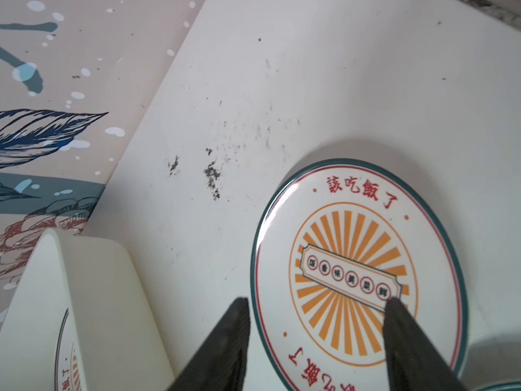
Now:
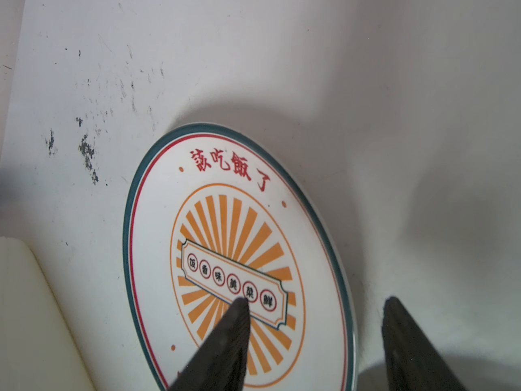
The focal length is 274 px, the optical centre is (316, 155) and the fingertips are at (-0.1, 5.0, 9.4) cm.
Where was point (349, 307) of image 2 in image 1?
[465, 294]
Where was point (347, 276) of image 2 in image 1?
[464, 270]
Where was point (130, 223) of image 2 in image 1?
[261, 231]
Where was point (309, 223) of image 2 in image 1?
[432, 230]
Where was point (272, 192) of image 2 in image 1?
[397, 209]
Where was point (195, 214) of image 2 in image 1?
[320, 224]
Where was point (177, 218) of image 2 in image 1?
[301, 228]
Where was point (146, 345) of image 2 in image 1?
[263, 332]
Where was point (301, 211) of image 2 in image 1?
[425, 221]
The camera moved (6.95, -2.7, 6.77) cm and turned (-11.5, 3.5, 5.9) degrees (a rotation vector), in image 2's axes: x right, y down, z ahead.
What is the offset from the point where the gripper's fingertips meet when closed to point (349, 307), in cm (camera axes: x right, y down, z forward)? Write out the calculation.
Same point in image 1: (465, 294)
Lens distortion: small
Without the rotation = (465, 294) rotated by (11.5, -3.5, -5.9) degrees = (444, 214)
Disparity in x = 444 - 349 = 95 px
Pixels from centre = 444 - 316 = 128 px
Depth = (focal length * move right - pixels from centre * move ahead) / disparity = (274 * 6.95 - 128 * 6.77) / 95 = (1904.3 - 866.56) / 95 = 1037.74 / 95 = 10.9 cm
Right of the camera ≈ 1.3 cm
Down from the camera ≈ 5.8 cm
Offset = (right, down, depth) - fingertips = (1.3, 5.8, 10.9) - (-0.1, 5.0, 9.4) = (1.4, 0.8, 1.5) cm
Between the fingers? maybe
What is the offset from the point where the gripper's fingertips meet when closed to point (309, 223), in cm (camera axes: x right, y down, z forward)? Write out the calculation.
Same point in image 1: (432, 230)
Lens distortion: small
Without the rotation = (432, 230) rotated by (11.5, -3.5, -5.9) degrees = (414, 162)
Disparity in x = 414 - 309 = 105 px
Pixels from centre = 414 - 316 = 98 px
Depth = (focal length * move right - pixels from centre * move ahead) / disparity = (274 * 6.95 - 98 * 6.77) / 105 = (1904.3 - 663.46) / 105 = 1240.84 / 105 = 11.8 cm
Right of the camera = (x - centre x) * depth / focal length = (309 - 316) * 11.8 / 274 = -0.3 cm
Down from the camera = (y - centre y) * depth / focal length = (223 - 155) * 11.8 / 274 = 2.9 cm
Offset = (right, down, depth) - fingertips = (-0.3, 2.9, 11.8) - (-0.1, 5.0, 9.4) = (-0.2, -2.1, 2.4) cm
Between the fingers? no
